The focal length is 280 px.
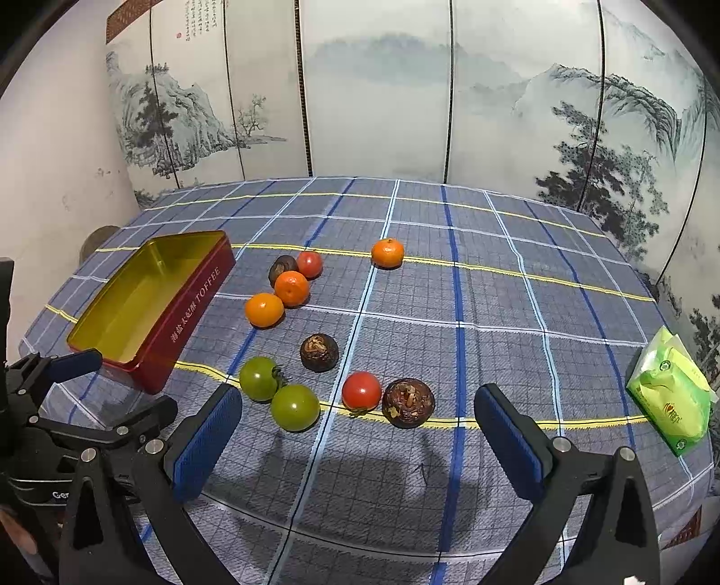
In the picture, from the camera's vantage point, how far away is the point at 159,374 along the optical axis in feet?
0.721

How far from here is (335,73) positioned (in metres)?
0.675

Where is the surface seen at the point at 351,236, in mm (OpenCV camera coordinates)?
(-10, -103, 408)

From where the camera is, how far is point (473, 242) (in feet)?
1.280

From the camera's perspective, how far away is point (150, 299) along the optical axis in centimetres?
32.1

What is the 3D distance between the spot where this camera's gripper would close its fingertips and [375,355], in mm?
122

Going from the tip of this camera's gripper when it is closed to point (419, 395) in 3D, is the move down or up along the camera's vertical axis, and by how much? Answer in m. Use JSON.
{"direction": "down", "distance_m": 0.031}

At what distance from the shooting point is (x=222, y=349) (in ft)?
0.845

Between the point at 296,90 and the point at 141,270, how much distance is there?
823 mm

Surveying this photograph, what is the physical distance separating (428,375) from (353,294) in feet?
0.425

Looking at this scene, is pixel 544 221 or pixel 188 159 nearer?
pixel 544 221

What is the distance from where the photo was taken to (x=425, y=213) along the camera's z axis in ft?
1.522

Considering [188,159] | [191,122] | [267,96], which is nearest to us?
[267,96]

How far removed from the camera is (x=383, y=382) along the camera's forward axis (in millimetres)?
230

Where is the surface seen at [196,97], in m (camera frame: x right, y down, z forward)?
(-0.800, -1.030, 0.900)

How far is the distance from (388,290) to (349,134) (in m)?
0.770

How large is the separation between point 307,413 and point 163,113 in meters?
1.698

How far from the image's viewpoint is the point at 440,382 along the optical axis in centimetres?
22.7

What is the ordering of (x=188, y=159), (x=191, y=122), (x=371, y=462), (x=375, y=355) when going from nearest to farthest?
(x=371, y=462), (x=375, y=355), (x=191, y=122), (x=188, y=159)

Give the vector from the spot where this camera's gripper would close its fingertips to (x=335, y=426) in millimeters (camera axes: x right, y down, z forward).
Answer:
(-19, 59, 73)

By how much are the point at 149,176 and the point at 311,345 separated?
183.7 centimetres

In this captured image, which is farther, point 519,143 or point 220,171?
point 220,171

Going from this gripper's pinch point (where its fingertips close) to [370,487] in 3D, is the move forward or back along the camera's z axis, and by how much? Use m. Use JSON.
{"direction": "forward", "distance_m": 0.036}

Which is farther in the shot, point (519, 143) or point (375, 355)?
point (519, 143)

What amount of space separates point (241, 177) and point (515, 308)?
1356 millimetres

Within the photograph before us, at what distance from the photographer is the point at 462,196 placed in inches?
21.02

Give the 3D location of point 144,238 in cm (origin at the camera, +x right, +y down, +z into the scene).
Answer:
(-48.9, -15.3, 48.2)
